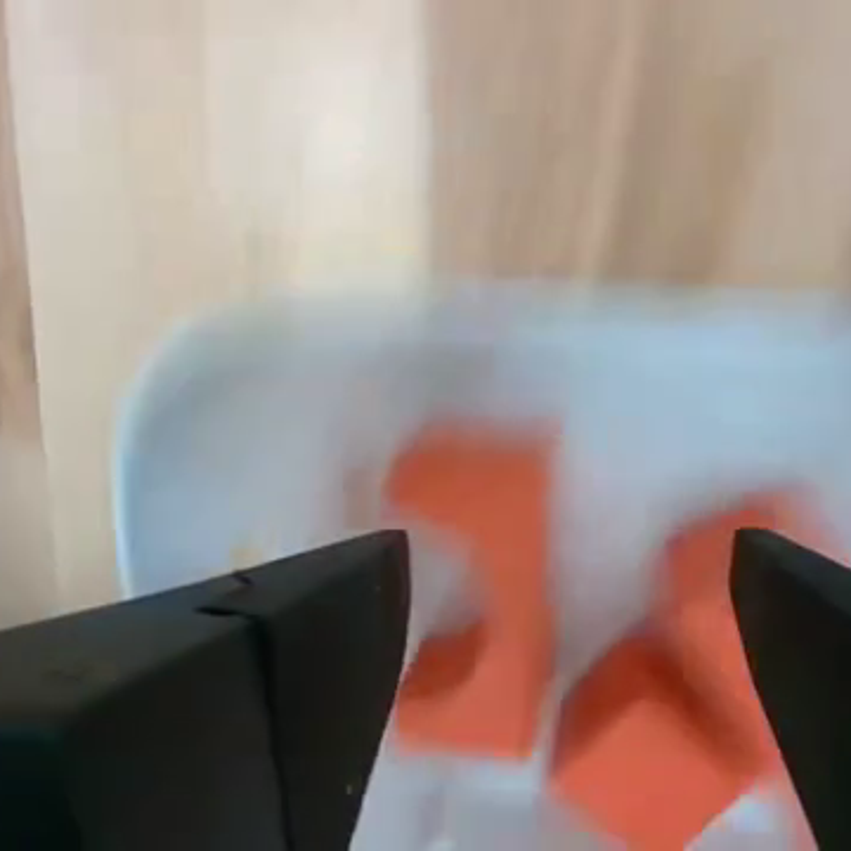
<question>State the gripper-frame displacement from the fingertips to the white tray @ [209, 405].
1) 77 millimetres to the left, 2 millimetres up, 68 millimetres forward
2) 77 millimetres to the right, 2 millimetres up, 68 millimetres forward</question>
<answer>1)</answer>
